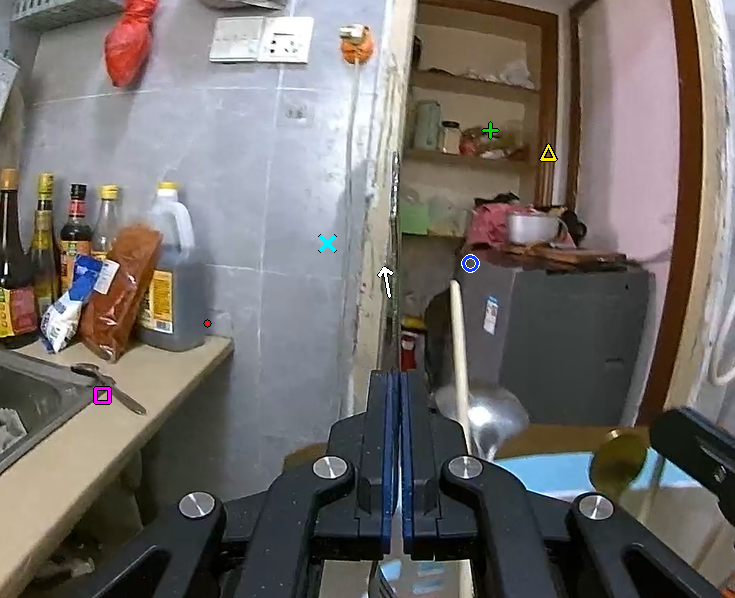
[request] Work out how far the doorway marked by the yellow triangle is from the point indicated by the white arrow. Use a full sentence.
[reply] As the crow flies, the doorway marked by the yellow triangle to the point indicated by the white arrow is 1.495 m.
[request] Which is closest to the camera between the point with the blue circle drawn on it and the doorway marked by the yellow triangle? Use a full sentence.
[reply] In the comparison between the point with the blue circle drawn on it and the doorway marked by the yellow triangle, the closer to the camera is the point with the blue circle drawn on it.
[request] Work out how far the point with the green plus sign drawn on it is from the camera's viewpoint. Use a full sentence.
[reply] Measured from the camera, the point with the green plus sign drawn on it is 1.908 m away.
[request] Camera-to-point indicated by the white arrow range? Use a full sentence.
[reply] Along the camera's viewing axis, the point indicated by the white arrow is 0.694 m out.
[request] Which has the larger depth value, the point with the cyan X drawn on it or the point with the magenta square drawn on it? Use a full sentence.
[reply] Depth comparison of the point with the cyan X drawn on it and the point with the magenta square drawn on it: the farther is the point with the cyan X drawn on it.
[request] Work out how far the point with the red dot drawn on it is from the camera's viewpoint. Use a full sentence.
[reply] The distance from the camera to the point with the red dot drawn on it is 0.689 m.
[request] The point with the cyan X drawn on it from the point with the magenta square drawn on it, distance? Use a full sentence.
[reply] The point with the cyan X drawn on it and the point with the magenta square drawn on it are 0.405 m apart.
